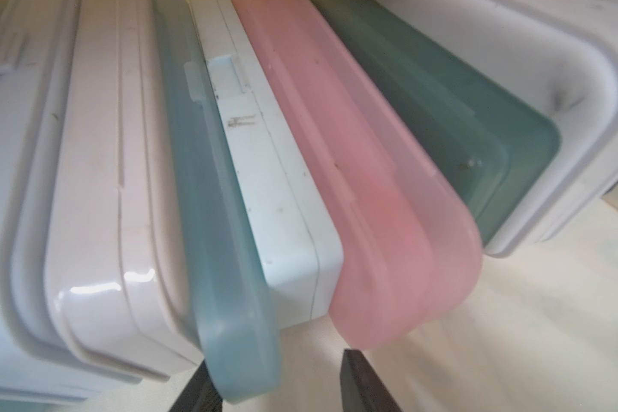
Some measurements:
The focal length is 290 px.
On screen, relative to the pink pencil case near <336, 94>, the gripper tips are lower.
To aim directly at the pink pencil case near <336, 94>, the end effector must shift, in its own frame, up.
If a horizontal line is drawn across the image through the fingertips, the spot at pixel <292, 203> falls above it.
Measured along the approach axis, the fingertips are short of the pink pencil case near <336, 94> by 5.4 cm.
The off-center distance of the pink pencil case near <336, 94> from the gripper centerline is 1.9 cm right.
